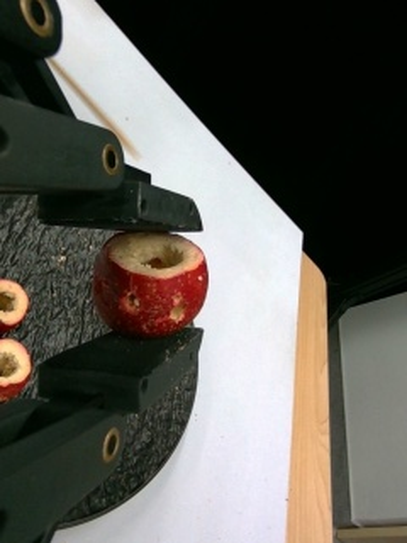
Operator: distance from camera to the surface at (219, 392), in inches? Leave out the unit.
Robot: 12.6
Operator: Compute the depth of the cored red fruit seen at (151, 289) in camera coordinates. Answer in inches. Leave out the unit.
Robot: 3.3
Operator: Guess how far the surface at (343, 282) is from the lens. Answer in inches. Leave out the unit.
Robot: 39.6
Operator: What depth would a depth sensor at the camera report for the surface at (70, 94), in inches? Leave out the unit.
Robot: 14.1
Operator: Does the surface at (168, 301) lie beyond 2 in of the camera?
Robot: yes
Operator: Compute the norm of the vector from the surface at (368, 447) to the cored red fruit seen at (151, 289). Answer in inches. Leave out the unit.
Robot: 40.2
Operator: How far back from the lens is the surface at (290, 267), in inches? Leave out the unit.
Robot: 20.2
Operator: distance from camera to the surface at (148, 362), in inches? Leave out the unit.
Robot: 3.1
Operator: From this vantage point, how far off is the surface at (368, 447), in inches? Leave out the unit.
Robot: 36.1
